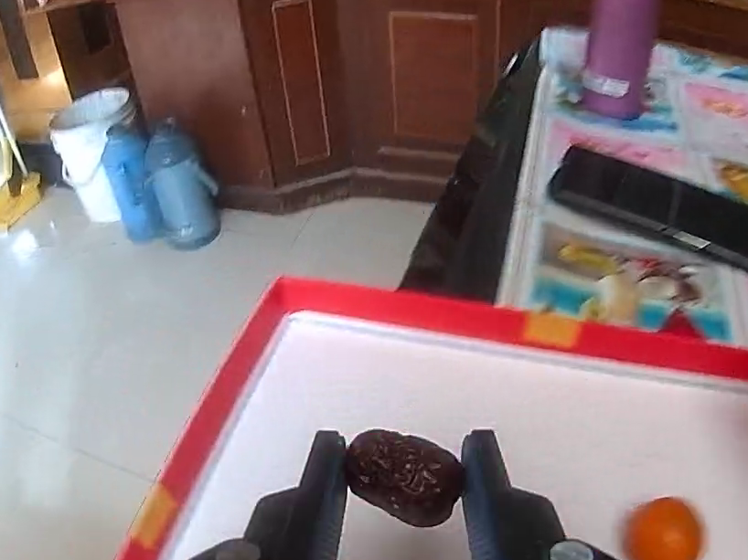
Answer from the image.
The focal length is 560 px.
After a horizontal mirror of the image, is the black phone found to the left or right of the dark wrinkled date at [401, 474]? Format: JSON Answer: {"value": "left"}
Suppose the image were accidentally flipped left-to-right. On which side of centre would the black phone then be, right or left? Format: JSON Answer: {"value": "left"}
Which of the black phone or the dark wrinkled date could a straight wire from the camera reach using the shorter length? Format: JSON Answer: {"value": "the dark wrinkled date"}
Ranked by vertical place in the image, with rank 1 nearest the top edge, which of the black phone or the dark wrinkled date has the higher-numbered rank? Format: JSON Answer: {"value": "the dark wrinkled date"}
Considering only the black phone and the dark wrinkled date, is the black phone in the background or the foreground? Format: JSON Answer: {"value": "the background"}
